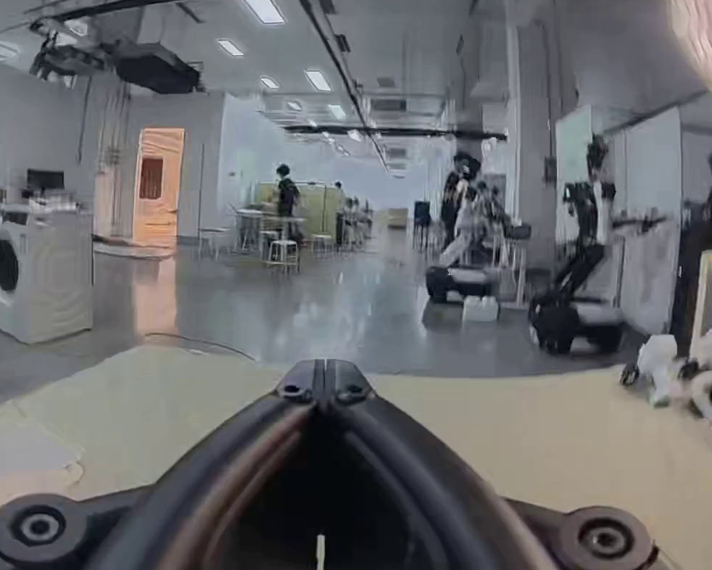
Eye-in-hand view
For the surface at (423, 99) and the surface at (6, 420), how much farther from the camera is the first in m? Answer: 7.08
For the surface at (367, 130) and the surface at (581, 236), how much farther from the camera is the first in m? Answer: 4.80
For the surface at (498, 140) and the surface at (318, 303), how much farther from the camera is the first in m? Answer: 3.04
